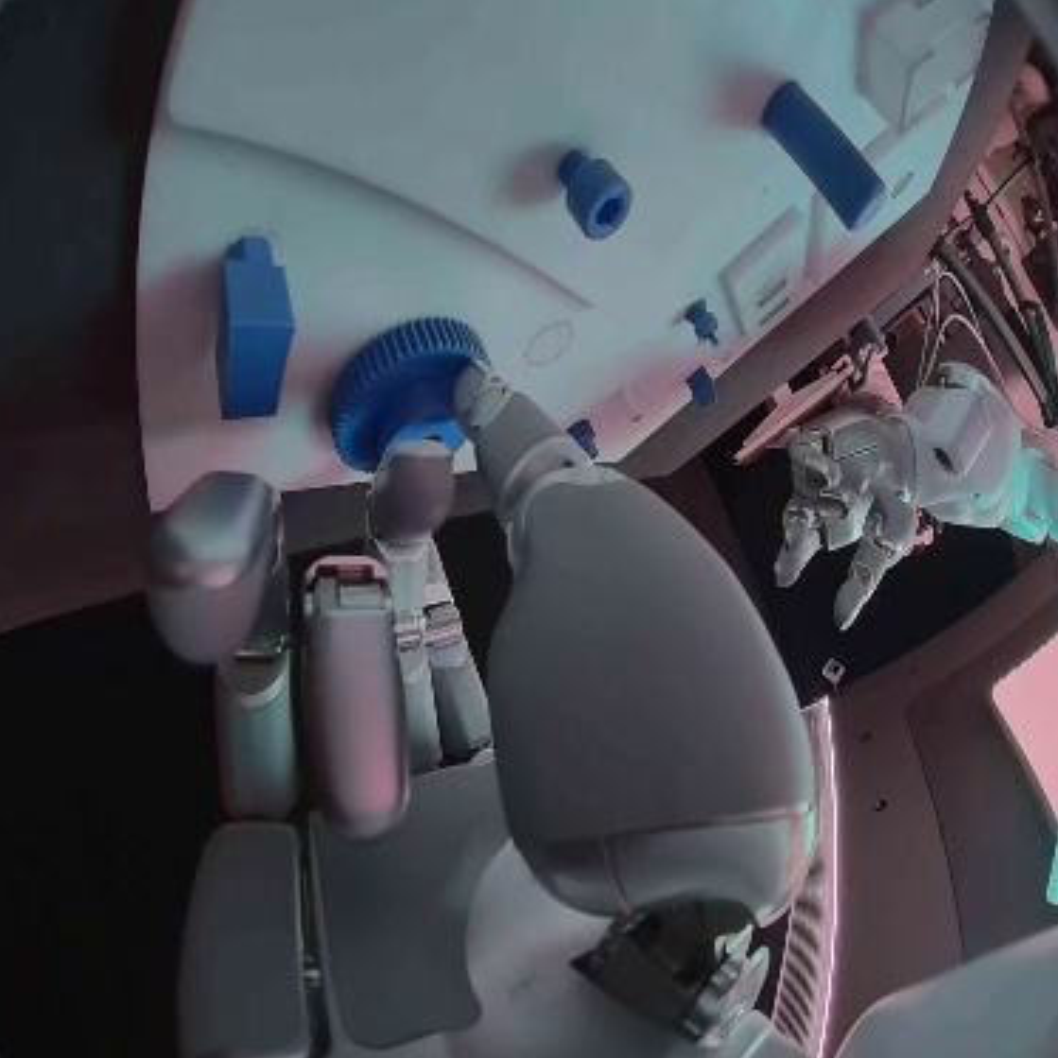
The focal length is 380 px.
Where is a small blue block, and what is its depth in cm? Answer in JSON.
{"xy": [256, 327], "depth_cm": 5.4}
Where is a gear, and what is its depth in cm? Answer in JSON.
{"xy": [407, 381], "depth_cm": 11.2}
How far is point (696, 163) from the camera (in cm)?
8.0
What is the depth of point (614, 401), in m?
0.24
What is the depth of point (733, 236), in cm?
13.7
